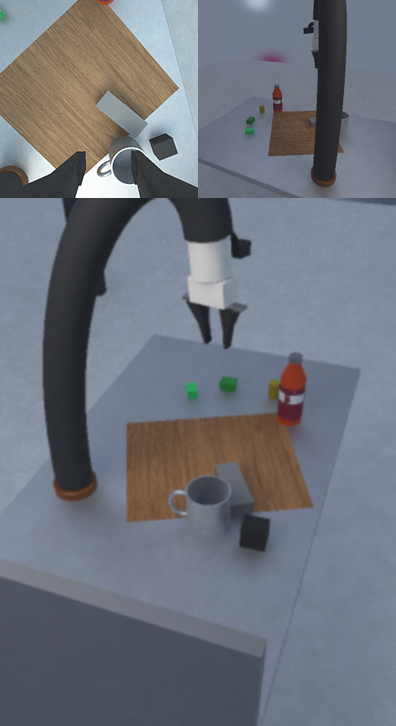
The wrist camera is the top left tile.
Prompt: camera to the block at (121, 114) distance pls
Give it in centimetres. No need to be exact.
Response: Along the camera's viewing axis, the block at (121, 114) is 43 centimetres out.

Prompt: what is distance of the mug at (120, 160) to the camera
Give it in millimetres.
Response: From where the picture was taken, the mug at (120, 160) is about 466 millimetres away.

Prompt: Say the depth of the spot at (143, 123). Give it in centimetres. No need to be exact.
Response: The distance between the lens and the spot at (143, 123) is 43 centimetres.

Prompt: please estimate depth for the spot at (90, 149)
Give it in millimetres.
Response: In camera coordinates, the spot at (90, 149) has a depth of 469 millimetres.

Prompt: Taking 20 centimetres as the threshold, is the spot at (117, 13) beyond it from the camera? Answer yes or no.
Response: Yes.

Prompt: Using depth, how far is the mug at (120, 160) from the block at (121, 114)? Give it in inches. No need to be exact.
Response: distance from the mug at (120, 160) to the block at (121, 114) is roughly 5 inches

